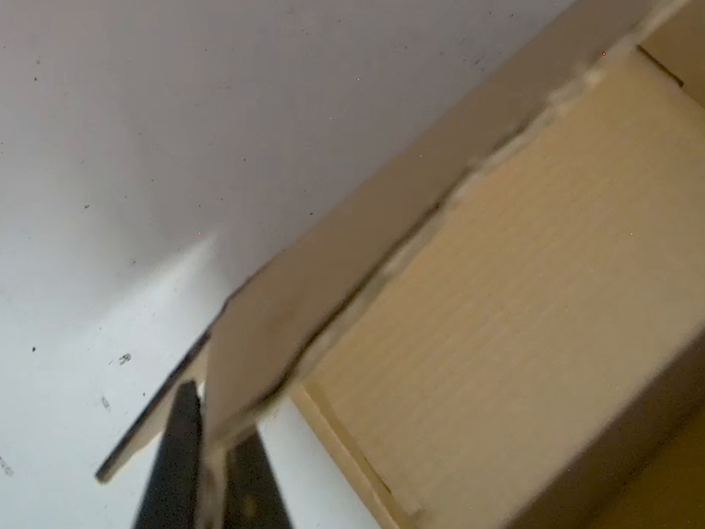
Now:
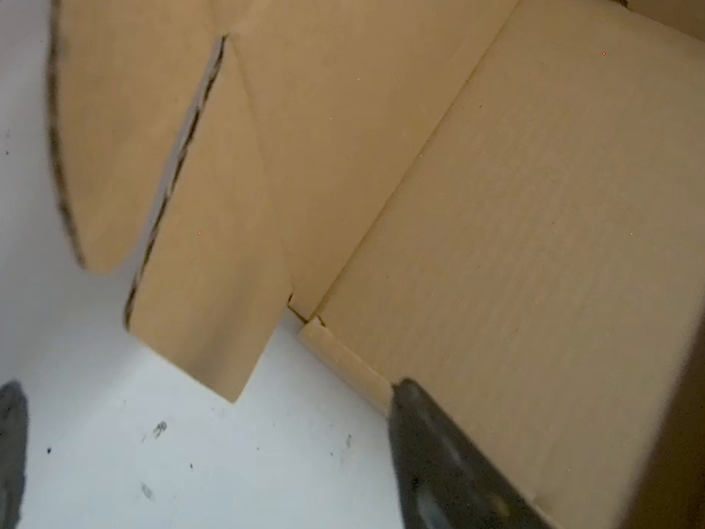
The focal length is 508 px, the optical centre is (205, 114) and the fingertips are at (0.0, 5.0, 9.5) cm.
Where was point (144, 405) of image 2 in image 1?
[116, 336]
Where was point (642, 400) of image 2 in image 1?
[539, 462]
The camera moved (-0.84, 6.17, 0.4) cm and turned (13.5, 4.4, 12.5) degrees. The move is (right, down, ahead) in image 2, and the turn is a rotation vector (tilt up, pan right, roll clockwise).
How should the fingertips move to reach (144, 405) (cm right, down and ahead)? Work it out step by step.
Same point in image 1: (116, 336)
Lens distortion: small
With the camera's turn undone = (116, 336) rotated by (-13.5, -4.4, -12.5) degrees = (132, 524)
Disparity in y = 524 - 405 = 119 px
Pixels from centre = 524 - 114 = 410 px
Depth = (focal length × move down - pixels from centre × move ahead) / disparity = (508 × 6.17 - 410 × 0.4) / 119 = (3134.36 - 164) / 119 = 2970.36 / 119 = 25.0 cm
Right of the camera ≈ -3.0 cm
Down from the camera ≈ 13.4 cm
Offset = (right, down, depth) - fingertips = (-3.0, 13.4, 25.0) - (0.0, 5.0, 9.5) = (-3.0, 8.4, 15.5) cm
Between the fingers? no
